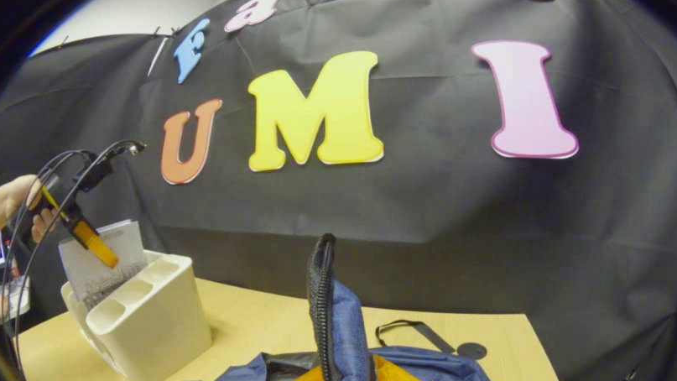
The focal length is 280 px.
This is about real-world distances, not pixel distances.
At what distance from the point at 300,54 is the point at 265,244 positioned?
1.878 ft

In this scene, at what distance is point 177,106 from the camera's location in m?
0.85

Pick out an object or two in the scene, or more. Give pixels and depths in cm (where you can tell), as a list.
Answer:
- schoolbag (346, 351)
- bookshelf (157, 326): 28.6 cm

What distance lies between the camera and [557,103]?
0.34 metres

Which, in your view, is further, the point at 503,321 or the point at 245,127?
the point at 245,127

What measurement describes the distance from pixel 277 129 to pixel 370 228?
14.26 inches

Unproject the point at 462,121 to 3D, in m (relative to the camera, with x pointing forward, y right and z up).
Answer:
(0.449, 0.225, 0.158)

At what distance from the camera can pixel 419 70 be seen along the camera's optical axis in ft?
1.63

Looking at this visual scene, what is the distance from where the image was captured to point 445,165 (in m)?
0.47

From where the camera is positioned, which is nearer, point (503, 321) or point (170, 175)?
point (503, 321)

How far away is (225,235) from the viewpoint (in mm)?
696

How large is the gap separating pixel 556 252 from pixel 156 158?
1266 millimetres

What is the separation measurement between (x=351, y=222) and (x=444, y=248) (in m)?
0.20

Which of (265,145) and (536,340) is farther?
(265,145)

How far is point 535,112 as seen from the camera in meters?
0.36

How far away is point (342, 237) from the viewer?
1.816ft

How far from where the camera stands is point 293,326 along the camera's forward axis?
0.47 meters

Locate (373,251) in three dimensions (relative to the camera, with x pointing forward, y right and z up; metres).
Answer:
(0.527, 0.072, -0.140)
